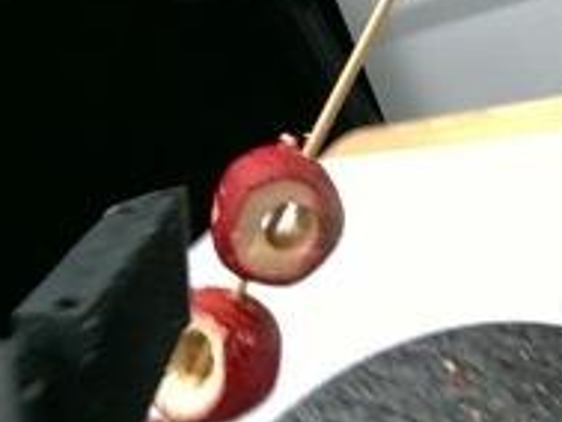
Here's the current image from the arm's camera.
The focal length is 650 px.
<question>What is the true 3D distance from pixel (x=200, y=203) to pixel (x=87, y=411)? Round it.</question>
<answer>Going straight from pixel (x=200, y=203) to pixel (x=87, y=411) covers 150 centimetres.</answer>
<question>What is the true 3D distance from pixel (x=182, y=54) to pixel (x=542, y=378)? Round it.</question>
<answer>Going straight from pixel (x=182, y=54) to pixel (x=542, y=378) covers 139 centimetres.</answer>
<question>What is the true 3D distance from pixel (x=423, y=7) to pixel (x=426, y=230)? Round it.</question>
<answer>Going straight from pixel (x=423, y=7) to pixel (x=426, y=230) covers 129 centimetres.</answer>
